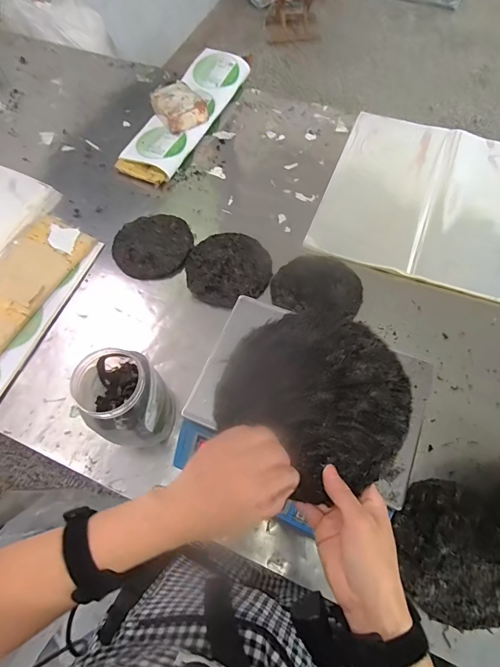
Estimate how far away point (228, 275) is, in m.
0.875
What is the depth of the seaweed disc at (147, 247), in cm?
93.3
